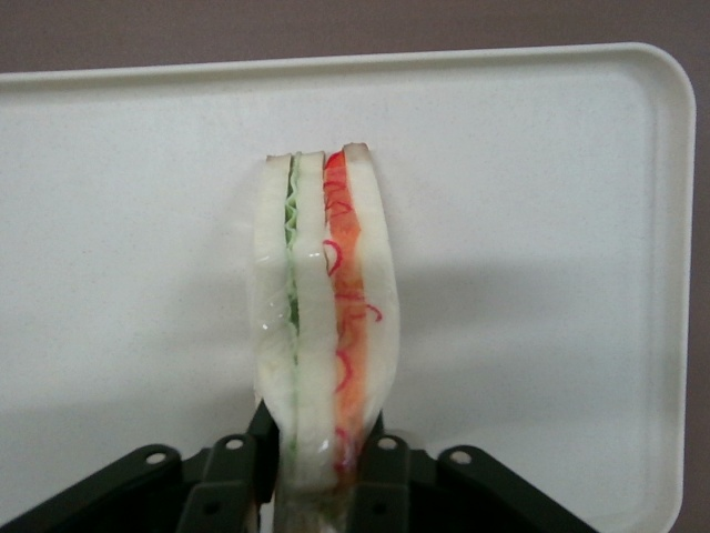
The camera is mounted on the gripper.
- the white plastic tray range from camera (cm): 21.1
